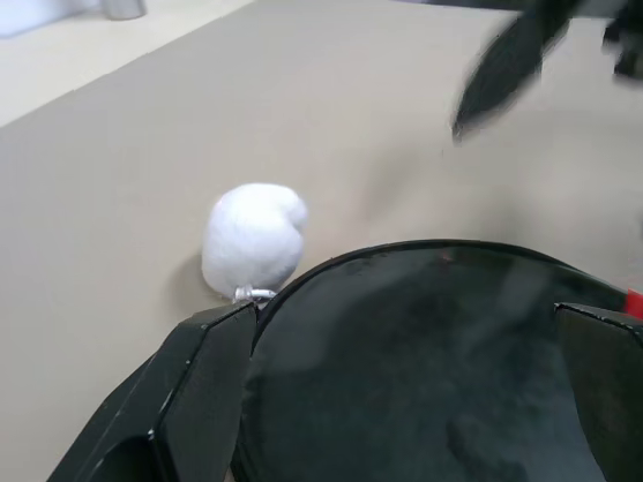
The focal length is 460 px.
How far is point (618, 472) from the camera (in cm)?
7.7
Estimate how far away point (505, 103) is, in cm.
17.8
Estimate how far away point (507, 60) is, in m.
0.168
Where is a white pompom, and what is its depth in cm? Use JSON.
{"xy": [252, 245], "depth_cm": 20.5}
